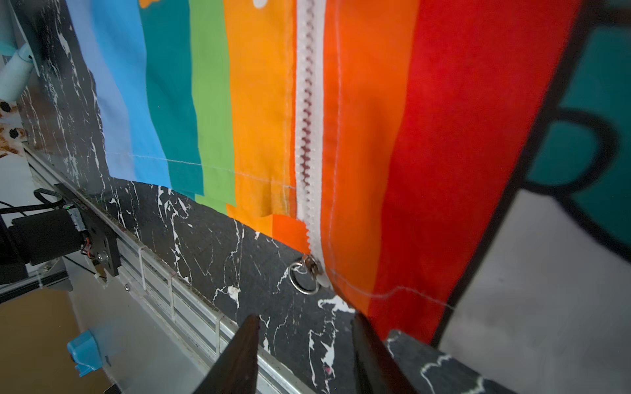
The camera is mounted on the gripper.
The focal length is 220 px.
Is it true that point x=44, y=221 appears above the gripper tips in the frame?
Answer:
yes
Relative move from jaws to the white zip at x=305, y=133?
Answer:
left: 0.1 cm; up: 6.9 cm; forward: 3.6 cm
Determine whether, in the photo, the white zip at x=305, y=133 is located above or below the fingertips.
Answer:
above
